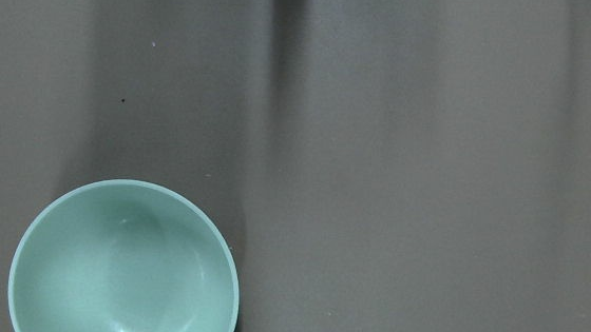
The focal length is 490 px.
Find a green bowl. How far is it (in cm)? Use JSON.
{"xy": [124, 279], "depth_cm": 33.9}
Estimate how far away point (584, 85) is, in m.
0.333
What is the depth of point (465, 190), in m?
0.337
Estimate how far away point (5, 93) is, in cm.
33.5
